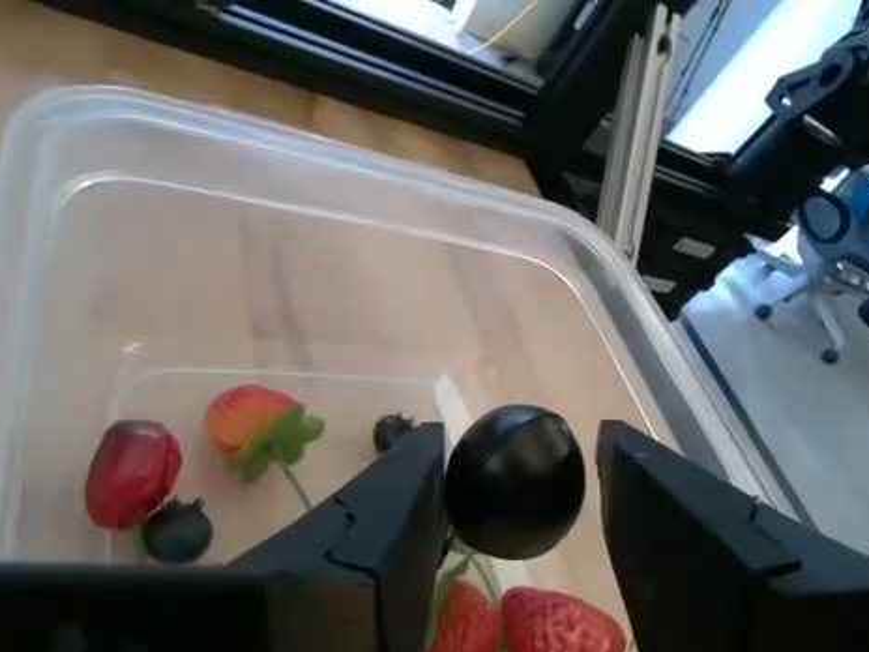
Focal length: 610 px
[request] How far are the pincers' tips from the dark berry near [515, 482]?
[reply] About 0.011 metres from the dark berry near [515, 482].
